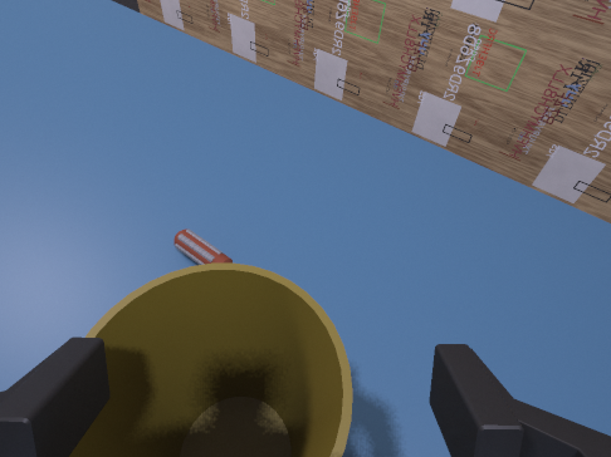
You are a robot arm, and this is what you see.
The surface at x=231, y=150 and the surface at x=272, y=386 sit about 224 mm from each other.
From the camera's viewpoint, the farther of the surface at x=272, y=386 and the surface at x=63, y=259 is the surface at x=63, y=259.
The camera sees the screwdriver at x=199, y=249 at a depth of 274 mm.
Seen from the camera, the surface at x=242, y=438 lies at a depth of 215 mm.
